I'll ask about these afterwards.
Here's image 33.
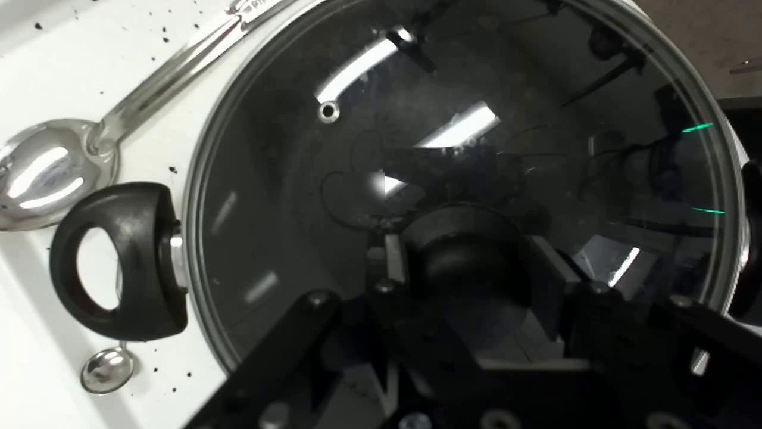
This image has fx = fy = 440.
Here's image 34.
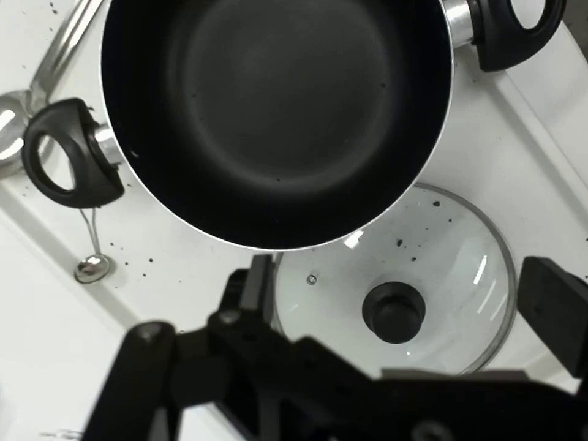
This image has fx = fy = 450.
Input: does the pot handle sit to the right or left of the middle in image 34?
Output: left
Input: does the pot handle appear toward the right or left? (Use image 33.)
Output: left
